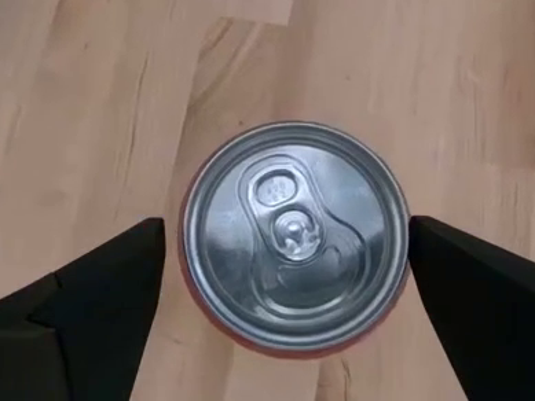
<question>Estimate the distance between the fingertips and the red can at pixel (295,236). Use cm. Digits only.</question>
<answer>0.6</answer>
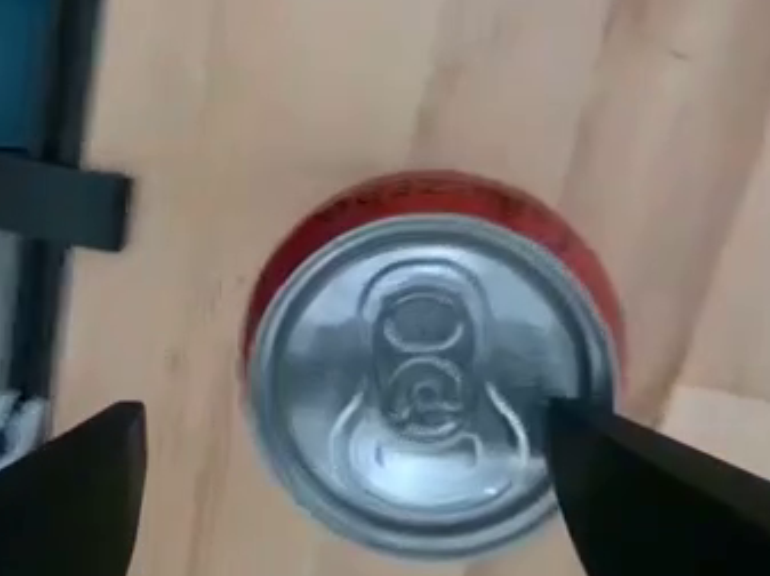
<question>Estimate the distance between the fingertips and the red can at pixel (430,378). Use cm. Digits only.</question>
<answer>1.3</answer>
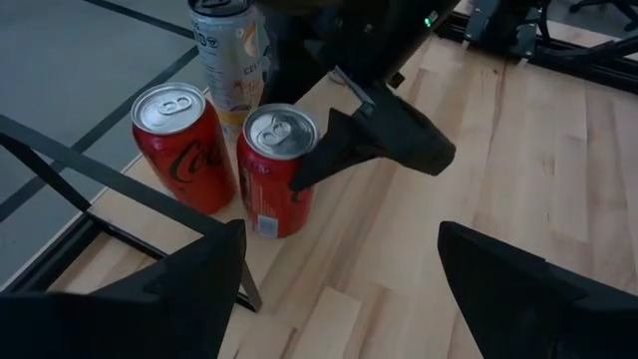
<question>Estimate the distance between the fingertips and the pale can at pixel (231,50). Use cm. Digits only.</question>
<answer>23.7</answer>
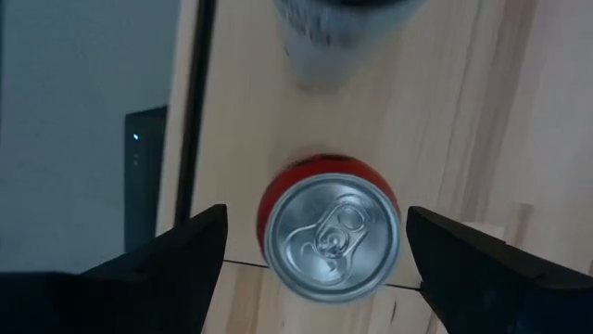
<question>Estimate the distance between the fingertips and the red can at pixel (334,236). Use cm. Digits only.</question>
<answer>0.6</answer>
